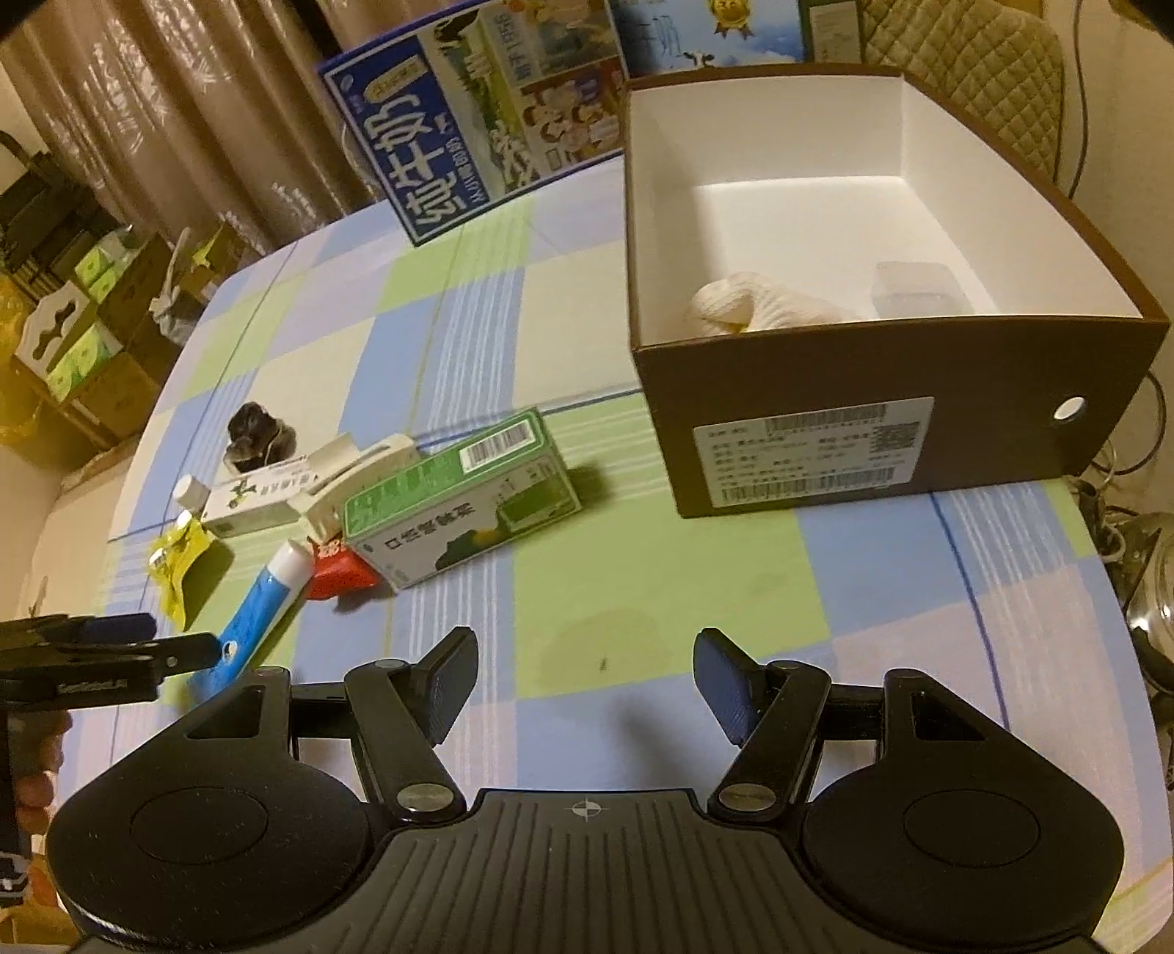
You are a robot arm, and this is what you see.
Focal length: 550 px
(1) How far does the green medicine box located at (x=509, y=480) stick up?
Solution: 5.3 centimeters
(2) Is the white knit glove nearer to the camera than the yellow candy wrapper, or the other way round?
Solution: the white knit glove
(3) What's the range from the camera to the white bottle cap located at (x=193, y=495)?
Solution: 35.7 centimeters
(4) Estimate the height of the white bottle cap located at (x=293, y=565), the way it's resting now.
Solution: 2.4 centimeters
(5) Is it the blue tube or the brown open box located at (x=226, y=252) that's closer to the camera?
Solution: the blue tube
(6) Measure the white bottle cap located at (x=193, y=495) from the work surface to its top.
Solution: 4.0 centimeters
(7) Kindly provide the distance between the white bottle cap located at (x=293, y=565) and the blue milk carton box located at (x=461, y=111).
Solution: 42.6 centimeters
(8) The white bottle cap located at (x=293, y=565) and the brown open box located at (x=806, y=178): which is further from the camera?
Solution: the brown open box
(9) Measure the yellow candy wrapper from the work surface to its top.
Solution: 2.3 centimeters
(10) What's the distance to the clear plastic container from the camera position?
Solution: 30.5 centimeters
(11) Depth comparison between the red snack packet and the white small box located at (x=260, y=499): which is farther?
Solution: the white small box
